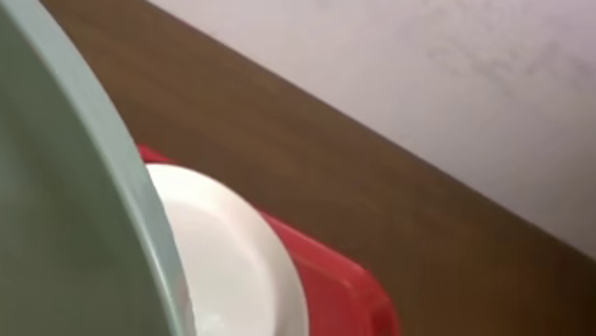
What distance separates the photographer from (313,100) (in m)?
0.663

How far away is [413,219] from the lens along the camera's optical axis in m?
0.644

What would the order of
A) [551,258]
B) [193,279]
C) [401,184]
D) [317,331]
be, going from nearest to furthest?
[193,279]
[317,331]
[401,184]
[551,258]

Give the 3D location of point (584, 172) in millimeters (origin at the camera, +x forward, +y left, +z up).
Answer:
(765, -342, -5)

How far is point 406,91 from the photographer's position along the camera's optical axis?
0.669 metres

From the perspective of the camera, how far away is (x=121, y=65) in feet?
1.603

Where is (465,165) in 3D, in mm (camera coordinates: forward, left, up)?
(754, -202, 4)

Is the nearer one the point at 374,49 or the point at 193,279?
the point at 193,279

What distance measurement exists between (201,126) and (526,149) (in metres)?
0.420

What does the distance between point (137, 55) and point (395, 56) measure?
0.915ft

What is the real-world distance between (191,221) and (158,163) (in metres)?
0.052

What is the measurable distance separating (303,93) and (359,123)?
0.084 metres

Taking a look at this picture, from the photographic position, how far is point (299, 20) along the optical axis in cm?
59.6

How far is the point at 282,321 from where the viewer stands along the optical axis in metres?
0.423

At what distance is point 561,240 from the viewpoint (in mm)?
863

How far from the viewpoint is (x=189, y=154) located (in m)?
0.479

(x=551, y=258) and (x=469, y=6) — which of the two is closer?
(x=469, y=6)

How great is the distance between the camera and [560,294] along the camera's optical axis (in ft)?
2.495

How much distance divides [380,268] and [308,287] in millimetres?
104

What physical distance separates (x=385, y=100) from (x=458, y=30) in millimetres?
109

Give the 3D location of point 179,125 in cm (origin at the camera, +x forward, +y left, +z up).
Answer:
(49.3, 10.6, 3.8)

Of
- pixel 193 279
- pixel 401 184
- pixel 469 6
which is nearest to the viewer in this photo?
pixel 193 279

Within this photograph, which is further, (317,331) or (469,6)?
(469,6)
